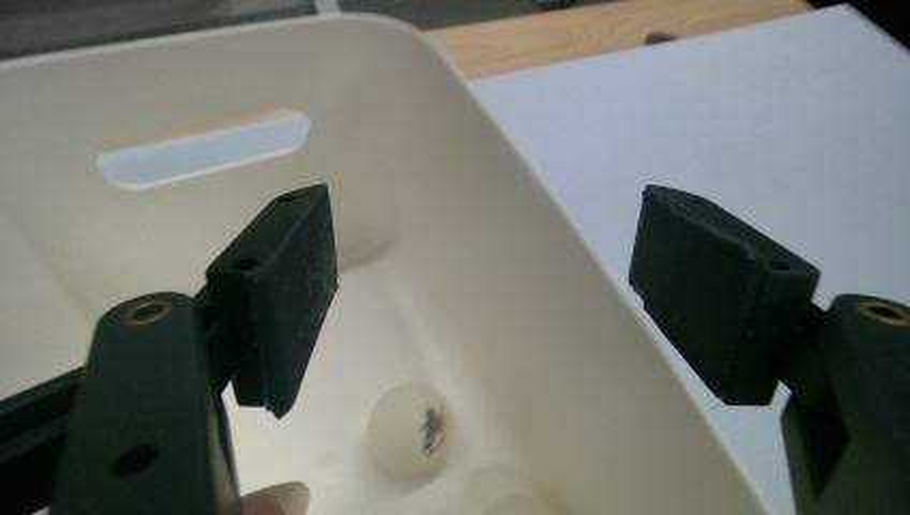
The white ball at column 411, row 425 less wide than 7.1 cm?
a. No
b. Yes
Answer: b
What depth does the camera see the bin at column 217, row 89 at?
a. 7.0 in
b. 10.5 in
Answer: a
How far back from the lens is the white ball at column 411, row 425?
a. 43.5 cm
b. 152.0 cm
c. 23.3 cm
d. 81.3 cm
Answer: c
